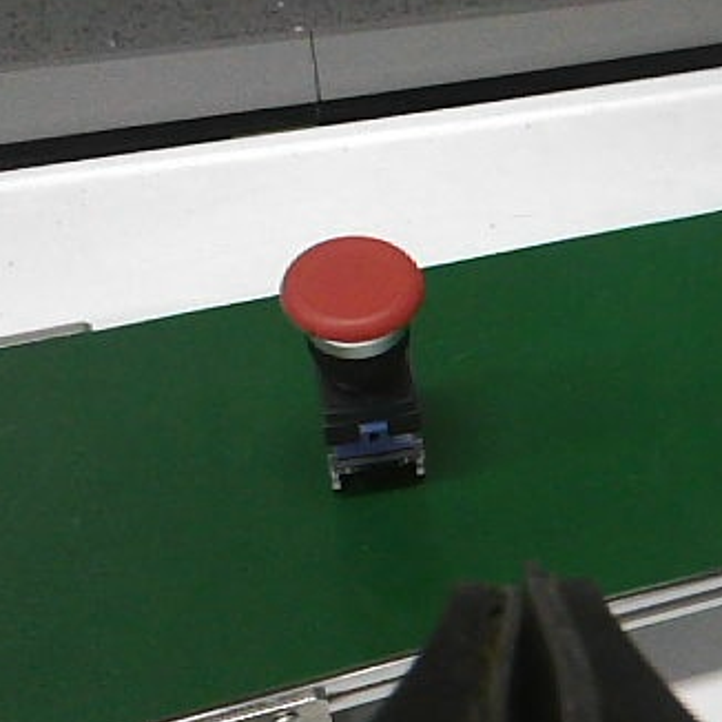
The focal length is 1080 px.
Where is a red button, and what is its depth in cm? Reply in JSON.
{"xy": [353, 289], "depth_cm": 27.7}
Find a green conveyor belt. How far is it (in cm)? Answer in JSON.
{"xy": [102, 541], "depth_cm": 32.3}
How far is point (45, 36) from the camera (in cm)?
48.0
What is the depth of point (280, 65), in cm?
52.7
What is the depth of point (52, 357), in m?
0.37
